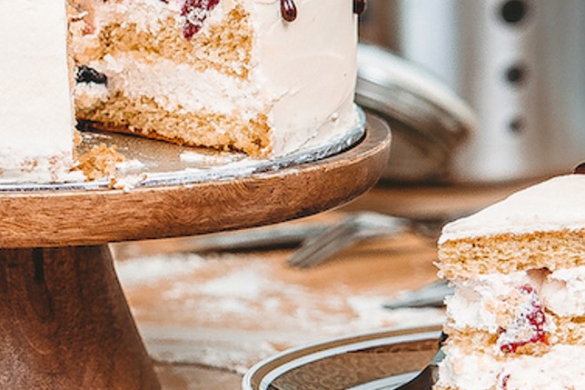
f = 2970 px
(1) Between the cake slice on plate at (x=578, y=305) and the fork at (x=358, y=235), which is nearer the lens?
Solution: When the fork at (x=358, y=235) and the cake slice on plate at (x=578, y=305) are compared by distance to the camera, the closer is the cake slice on plate.
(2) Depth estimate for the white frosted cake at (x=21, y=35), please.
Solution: Relative to the camera, the white frosted cake at (x=21, y=35) sits at a depth of 97.0 centimeters.
